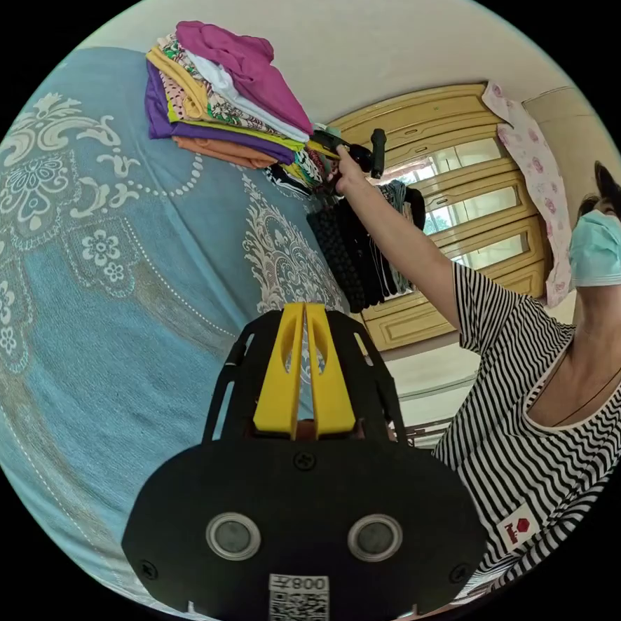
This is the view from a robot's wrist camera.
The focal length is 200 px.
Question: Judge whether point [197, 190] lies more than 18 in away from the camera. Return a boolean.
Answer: false

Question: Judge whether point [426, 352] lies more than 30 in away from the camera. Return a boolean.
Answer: true

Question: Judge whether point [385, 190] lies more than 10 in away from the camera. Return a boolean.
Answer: true

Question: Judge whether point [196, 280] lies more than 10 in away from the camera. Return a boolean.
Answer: false

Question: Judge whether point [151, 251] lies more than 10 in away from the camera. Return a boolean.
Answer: false

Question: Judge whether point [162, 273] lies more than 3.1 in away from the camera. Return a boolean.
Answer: true

